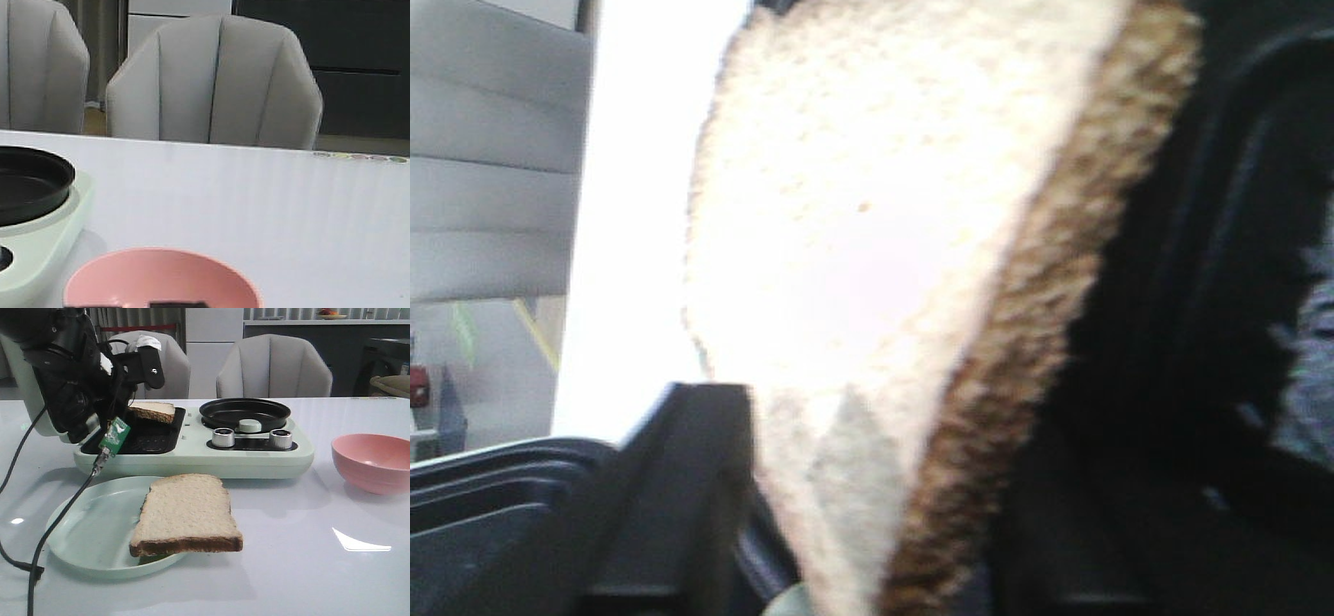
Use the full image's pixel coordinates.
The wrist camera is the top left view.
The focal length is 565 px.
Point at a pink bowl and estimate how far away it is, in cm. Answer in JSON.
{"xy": [164, 291], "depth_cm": 43.3}
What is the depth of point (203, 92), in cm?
134.1
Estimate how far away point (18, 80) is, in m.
1.797
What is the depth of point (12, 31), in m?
1.778
